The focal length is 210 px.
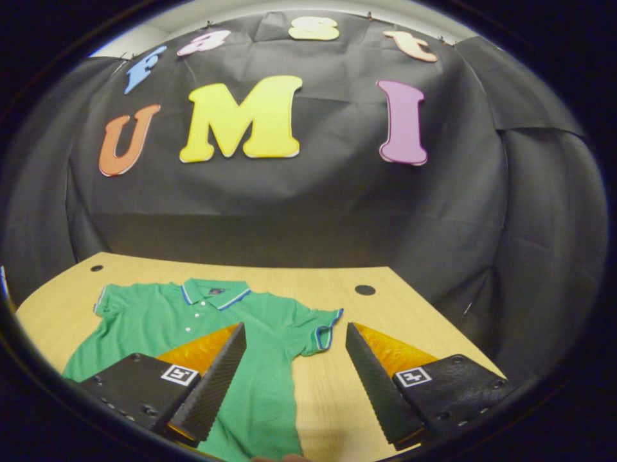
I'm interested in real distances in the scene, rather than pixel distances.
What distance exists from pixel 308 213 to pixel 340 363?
0.404 meters

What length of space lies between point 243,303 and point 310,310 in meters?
0.145

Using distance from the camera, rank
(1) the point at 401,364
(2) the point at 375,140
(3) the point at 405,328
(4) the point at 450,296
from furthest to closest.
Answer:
(4) the point at 450,296, (2) the point at 375,140, (3) the point at 405,328, (1) the point at 401,364

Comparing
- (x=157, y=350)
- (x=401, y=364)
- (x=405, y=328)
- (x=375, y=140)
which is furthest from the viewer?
(x=375, y=140)

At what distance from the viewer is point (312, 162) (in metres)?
0.491

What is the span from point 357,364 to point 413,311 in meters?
0.376

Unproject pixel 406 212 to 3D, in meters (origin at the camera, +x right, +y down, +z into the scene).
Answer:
(0.284, -0.061, 0.545)

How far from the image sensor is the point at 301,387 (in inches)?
8.16

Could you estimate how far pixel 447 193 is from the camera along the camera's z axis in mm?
509

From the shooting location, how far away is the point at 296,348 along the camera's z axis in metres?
0.279

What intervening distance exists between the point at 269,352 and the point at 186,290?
27.2cm

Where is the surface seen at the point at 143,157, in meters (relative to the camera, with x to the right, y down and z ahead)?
(-0.524, -0.276, 0.457)

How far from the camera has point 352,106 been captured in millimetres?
454

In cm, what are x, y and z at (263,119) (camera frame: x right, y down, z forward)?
(-11.7, -34.1, 46.3)

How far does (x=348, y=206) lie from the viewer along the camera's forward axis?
1.754 ft

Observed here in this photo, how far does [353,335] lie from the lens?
0.125 metres

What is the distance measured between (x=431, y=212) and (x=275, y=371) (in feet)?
1.949

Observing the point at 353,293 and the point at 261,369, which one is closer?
the point at 261,369

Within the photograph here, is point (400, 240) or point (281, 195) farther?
point (400, 240)

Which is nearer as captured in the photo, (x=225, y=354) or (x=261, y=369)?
(x=225, y=354)

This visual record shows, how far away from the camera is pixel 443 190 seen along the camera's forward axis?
50.8 centimetres

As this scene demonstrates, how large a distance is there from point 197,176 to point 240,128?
0.188m

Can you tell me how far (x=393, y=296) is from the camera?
46.3 cm
